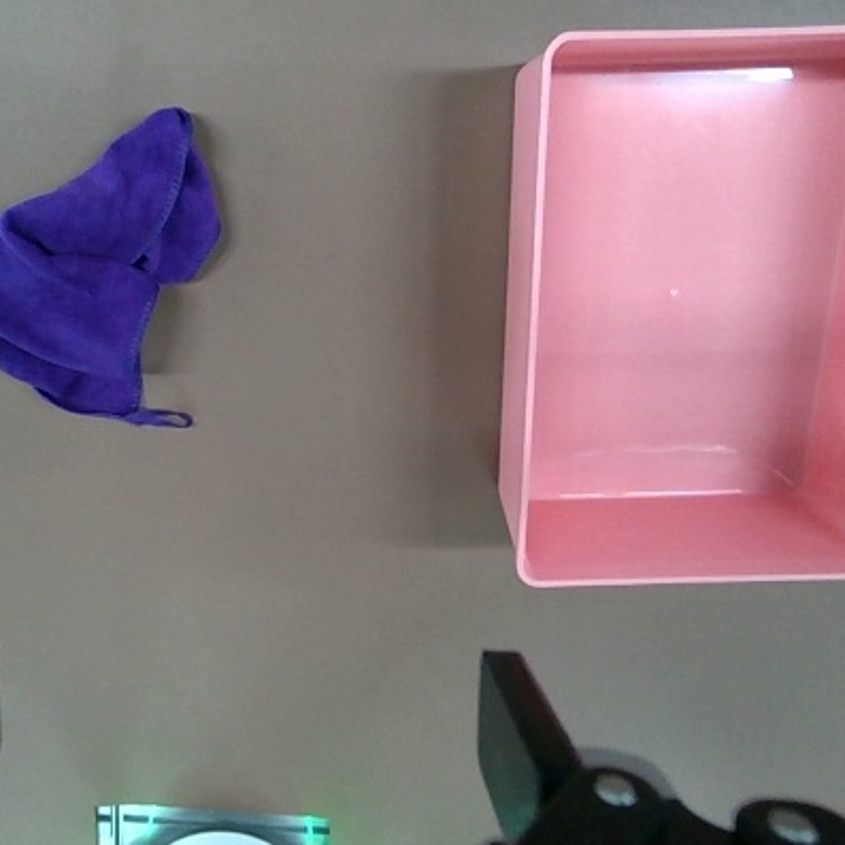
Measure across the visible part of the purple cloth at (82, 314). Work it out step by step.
True size: about 17.6 cm
Endpoints: (67, 409), (108, 150)
Size in pixels = sqrt((108 - 67)^2 + (409 - 150)^2) = 262 px
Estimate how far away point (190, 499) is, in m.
0.610
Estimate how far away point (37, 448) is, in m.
0.599
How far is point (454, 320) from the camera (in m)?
0.565
